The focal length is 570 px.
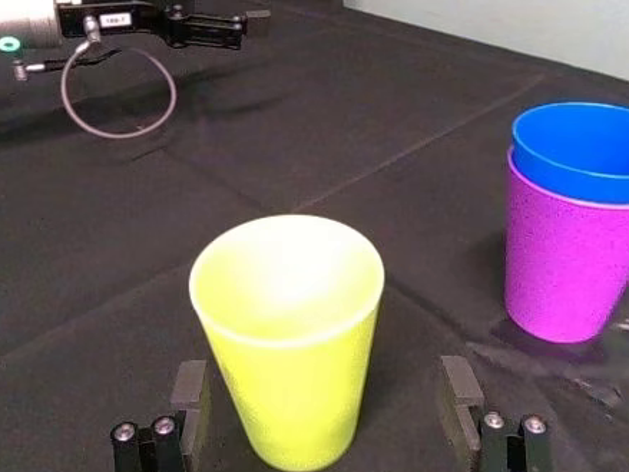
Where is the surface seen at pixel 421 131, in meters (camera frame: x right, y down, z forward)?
(0.082, -0.081, 0.434)

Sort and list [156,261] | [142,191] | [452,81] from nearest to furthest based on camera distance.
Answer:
[156,261]
[142,191]
[452,81]

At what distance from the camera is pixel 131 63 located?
58.9 cm

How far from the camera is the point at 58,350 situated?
0.271 meters

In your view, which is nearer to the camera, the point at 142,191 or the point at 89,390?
the point at 89,390

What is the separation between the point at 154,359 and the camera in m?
0.266

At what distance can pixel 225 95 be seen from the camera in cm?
51.0

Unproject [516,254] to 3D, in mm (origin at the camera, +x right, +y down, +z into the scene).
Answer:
(88, 8, 251)

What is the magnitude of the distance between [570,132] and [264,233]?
148mm

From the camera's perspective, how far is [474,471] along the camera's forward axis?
0.153 meters

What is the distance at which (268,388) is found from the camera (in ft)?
0.581

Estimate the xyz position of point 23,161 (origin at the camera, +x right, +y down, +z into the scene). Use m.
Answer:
(-0.227, -0.058, 0.426)

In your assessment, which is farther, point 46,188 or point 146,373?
point 46,188

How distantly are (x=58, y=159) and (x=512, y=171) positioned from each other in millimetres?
342

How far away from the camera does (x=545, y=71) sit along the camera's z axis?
0.515 metres

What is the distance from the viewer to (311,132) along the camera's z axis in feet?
1.446

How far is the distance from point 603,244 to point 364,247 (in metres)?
0.095

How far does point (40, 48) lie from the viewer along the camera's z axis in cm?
38.4

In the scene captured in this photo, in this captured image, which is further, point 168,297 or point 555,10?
point 555,10

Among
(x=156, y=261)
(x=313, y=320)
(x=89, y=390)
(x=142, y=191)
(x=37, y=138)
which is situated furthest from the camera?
(x=37, y=138)

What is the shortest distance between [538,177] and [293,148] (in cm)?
23.3

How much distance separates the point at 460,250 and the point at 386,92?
222mm

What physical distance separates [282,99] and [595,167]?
0.295 m
